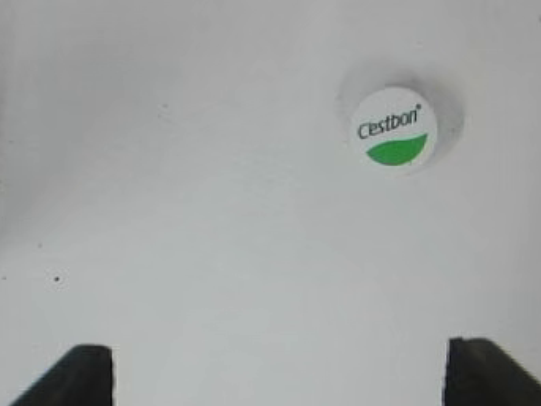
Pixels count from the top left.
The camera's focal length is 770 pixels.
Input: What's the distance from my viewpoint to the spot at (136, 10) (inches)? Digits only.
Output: 12.4
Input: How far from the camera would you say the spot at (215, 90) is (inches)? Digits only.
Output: 12.4
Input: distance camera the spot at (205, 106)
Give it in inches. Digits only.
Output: 12.4
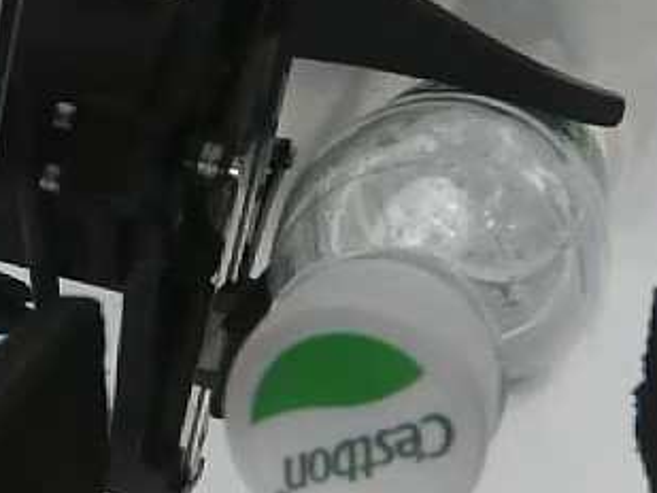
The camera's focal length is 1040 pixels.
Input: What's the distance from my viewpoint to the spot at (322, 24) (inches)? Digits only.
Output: 8.6
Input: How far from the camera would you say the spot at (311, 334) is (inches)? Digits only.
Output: 4.9
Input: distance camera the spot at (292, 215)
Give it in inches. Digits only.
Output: 7.9
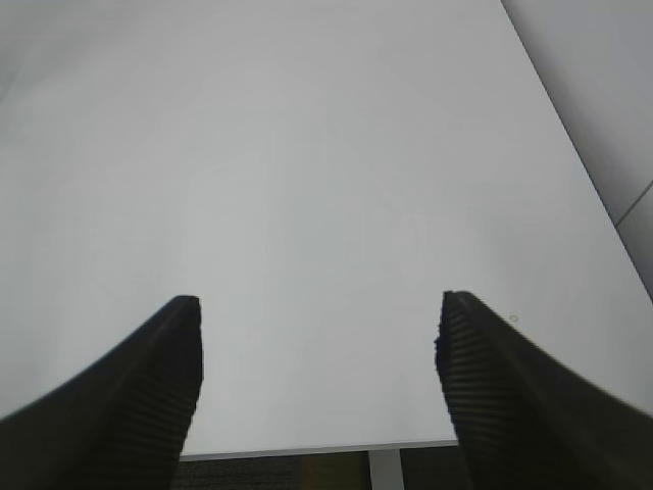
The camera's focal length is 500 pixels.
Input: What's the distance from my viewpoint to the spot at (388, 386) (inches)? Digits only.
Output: 13.6
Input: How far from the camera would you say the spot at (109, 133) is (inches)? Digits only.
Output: 20.1
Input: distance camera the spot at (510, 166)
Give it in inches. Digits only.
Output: 18.0
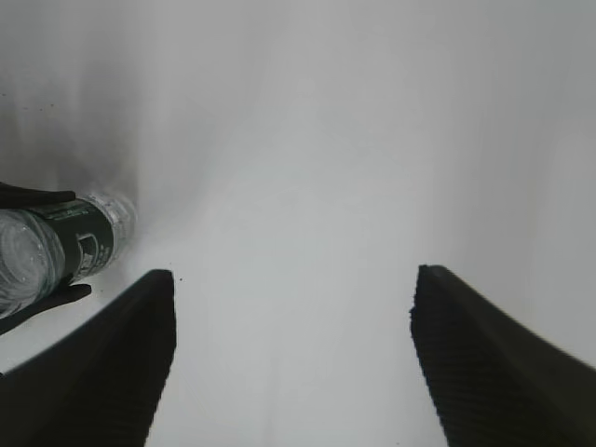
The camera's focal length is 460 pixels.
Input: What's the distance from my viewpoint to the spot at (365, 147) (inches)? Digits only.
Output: 13.0
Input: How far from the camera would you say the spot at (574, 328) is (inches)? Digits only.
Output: 12.8
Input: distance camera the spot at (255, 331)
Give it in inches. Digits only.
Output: 14.2
